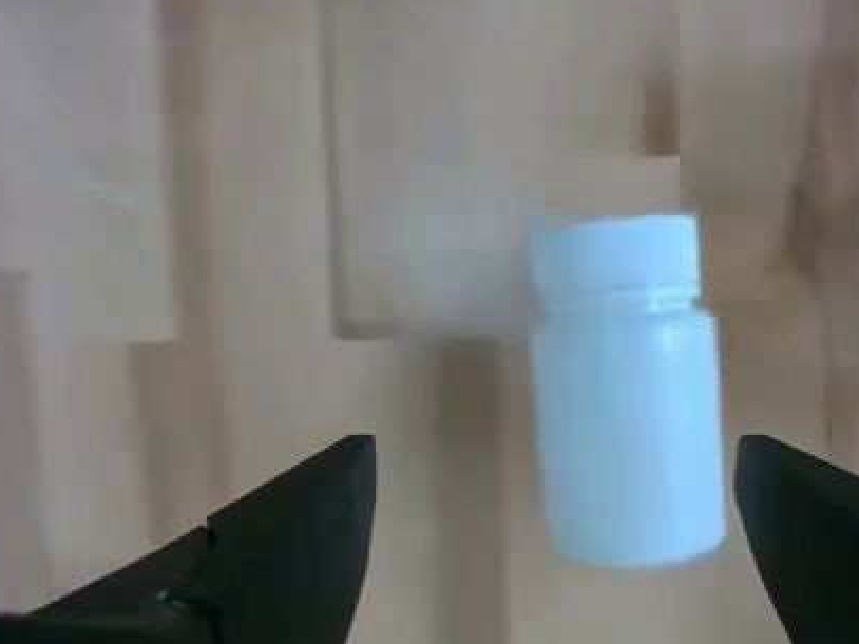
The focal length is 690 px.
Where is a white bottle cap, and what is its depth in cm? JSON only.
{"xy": [625, 252], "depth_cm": 13.2}
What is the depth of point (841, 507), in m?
0.08
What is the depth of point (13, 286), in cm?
18.8
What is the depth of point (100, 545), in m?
0.19
